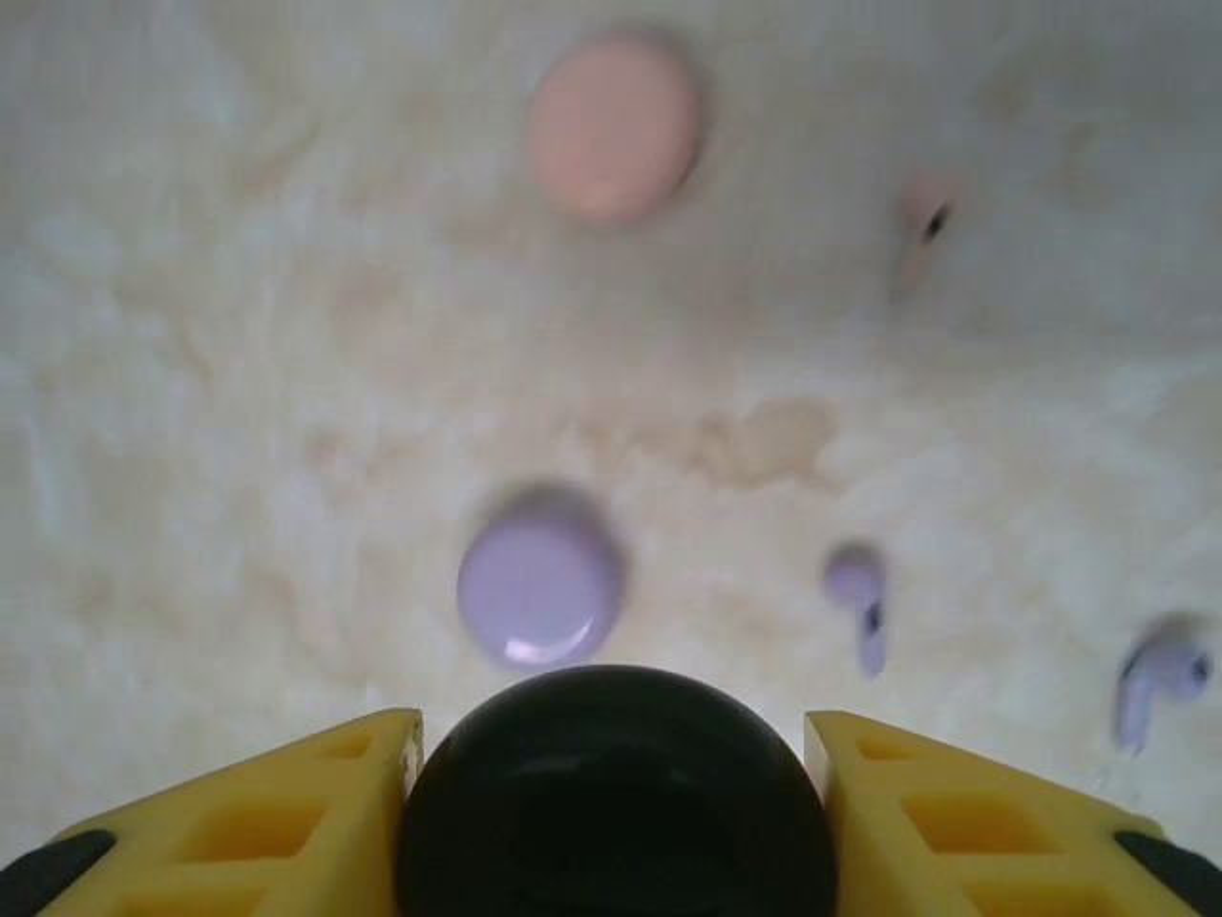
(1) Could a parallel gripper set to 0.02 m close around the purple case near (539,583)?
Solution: No
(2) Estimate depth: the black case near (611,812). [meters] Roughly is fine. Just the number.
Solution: 0.07
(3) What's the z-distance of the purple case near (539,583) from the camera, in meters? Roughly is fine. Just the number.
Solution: 0.22
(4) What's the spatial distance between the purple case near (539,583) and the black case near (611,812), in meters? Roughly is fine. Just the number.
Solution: 0.15
